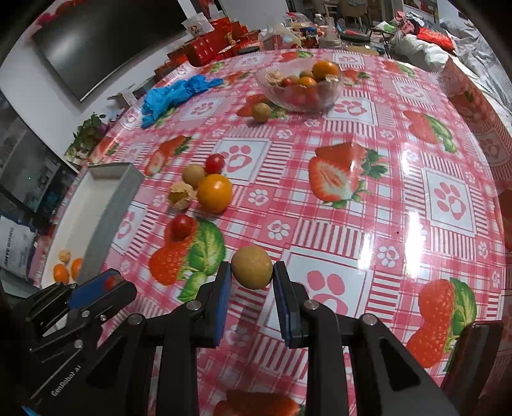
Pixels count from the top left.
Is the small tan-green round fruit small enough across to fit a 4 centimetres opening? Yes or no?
Yes
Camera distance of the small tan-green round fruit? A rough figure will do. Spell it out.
Eleven centimetres
